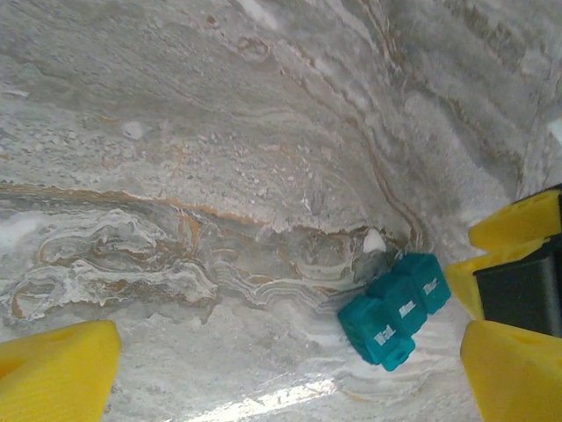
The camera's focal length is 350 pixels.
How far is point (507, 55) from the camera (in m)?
0.35
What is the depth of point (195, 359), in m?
0.20
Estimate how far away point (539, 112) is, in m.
0.37
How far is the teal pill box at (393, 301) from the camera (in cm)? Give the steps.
Physical span ≈ 4.4 cm
Edge pixels: (376, 280), (417, 330)
Span in pixels = √((417 − 376)² + (330 − 280)²) = 65 px
Depth = focal length × physical span / span in pixels = 350 × 4.4 / 65 = 23.7 cm
